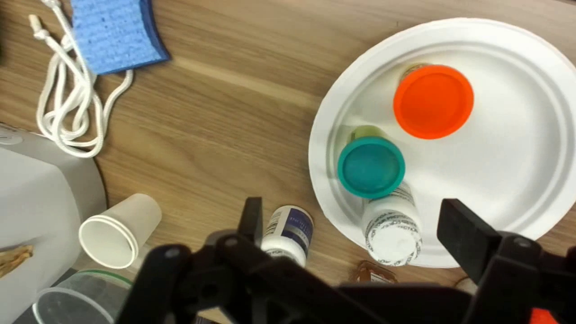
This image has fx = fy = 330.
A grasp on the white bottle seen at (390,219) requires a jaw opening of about 4 cm.
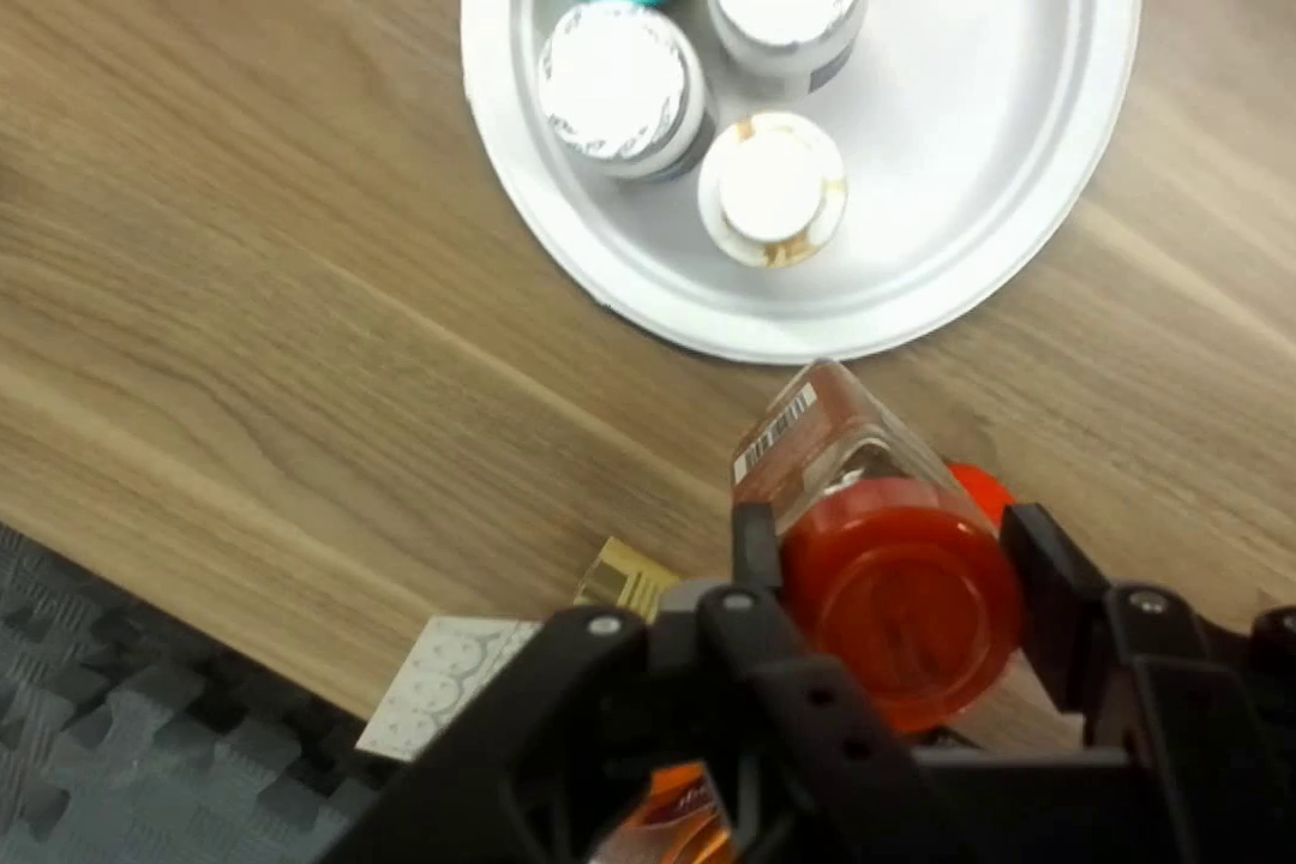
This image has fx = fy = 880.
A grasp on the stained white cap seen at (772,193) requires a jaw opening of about 4 cm.
